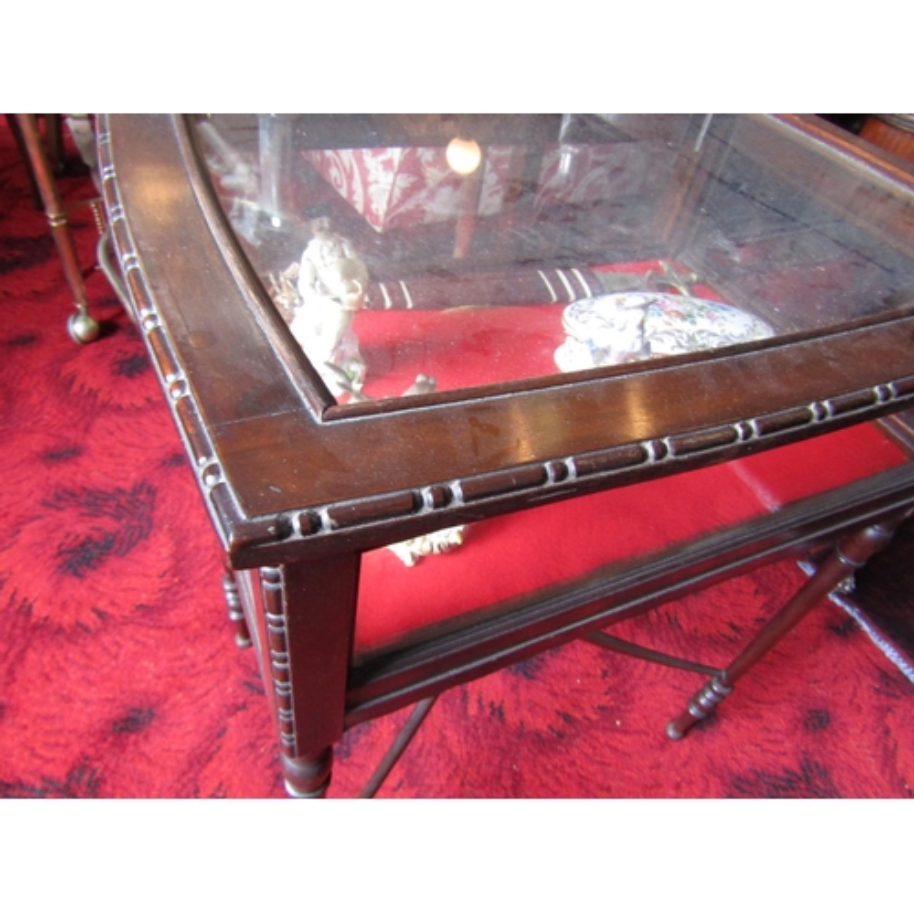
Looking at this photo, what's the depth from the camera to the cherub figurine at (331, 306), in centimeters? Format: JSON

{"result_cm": 71.0}

